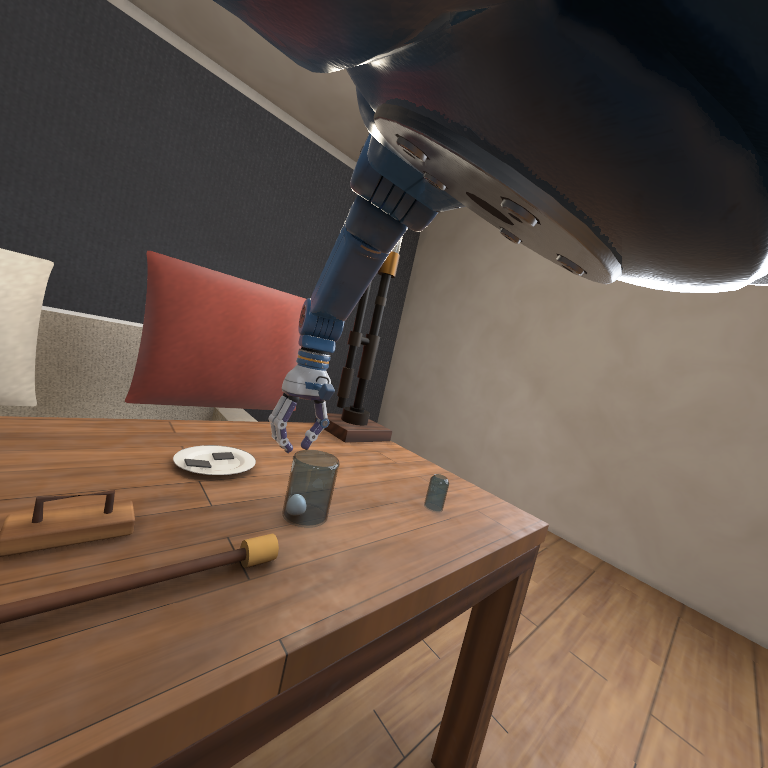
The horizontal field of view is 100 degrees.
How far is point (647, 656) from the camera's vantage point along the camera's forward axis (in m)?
1.472

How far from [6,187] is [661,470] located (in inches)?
168.50

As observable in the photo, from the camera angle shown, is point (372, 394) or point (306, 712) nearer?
point (306, 712)

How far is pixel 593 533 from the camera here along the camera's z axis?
232.9 cm

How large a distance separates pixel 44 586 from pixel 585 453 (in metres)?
2.808

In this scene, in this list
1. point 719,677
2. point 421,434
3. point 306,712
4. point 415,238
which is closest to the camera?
point 306,712

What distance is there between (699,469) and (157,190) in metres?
3.971

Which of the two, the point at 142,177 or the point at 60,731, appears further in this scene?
the point at 142,177

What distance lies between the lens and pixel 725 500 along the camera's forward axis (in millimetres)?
1874

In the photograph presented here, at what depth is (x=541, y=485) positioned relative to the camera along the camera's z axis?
262.1 cm

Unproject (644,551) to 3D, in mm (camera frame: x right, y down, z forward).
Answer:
(1708, 1099, 2114)

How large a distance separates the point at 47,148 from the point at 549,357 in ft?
11.881

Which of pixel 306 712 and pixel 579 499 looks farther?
pixel 579 499

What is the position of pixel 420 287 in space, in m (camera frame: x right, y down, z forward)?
(0.434, -1.148, 3.836)

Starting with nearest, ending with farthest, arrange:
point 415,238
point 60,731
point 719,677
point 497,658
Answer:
point 60,731, point 497,658, point 719,677, point 415,238

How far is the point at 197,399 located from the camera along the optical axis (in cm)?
135.8

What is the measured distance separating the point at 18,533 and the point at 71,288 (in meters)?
2.431

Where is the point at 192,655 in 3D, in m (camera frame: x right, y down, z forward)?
(-0.191, 0.270, 0.321)

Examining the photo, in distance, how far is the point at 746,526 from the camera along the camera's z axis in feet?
5.927

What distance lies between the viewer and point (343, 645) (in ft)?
1.314

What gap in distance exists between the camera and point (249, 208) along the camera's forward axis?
2.629 meters

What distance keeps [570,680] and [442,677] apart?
1.772ft

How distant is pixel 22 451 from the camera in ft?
2.021
